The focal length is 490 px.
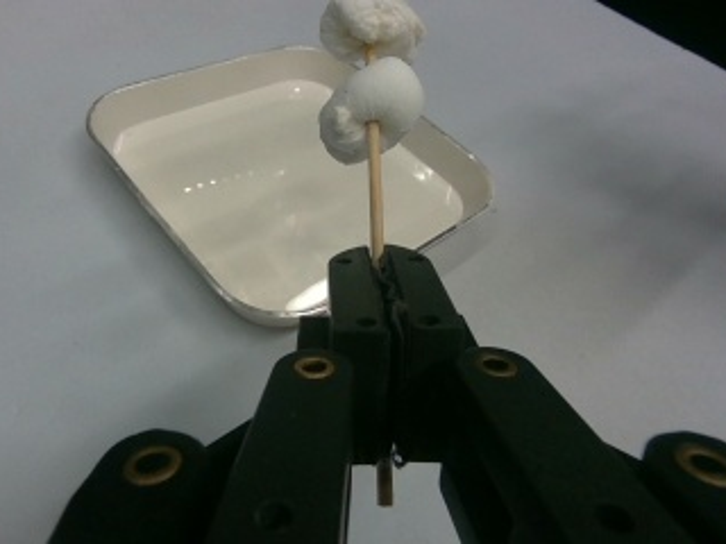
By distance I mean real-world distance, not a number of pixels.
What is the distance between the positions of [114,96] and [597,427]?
0.25m

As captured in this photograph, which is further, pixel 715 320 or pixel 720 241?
pixel 720 241

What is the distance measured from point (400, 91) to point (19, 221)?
16.3 cm

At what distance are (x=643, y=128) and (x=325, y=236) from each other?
0.27 metres

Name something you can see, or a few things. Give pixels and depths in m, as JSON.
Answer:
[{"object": "white tray", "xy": [189, 112], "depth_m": 0.247}]

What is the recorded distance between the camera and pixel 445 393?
79 mm

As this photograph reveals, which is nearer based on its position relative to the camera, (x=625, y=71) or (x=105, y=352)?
(x=105, y=352)

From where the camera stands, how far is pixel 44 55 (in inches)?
9.90

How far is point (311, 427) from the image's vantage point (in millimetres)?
60

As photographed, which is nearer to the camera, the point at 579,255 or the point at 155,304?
the point at 155,304

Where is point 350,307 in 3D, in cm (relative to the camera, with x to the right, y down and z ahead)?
(-0.2, 0.6, 8.6)

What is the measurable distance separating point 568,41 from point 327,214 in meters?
0.31

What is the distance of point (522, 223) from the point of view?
0.26 m

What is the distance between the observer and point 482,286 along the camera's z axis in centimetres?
22.4

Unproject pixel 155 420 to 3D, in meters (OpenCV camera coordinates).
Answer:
(-0.067, 0.048, 0.153)

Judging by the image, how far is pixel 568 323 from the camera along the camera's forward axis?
22.4 centimetres

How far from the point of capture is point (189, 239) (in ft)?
0.65

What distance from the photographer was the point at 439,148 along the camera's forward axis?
25.8cm
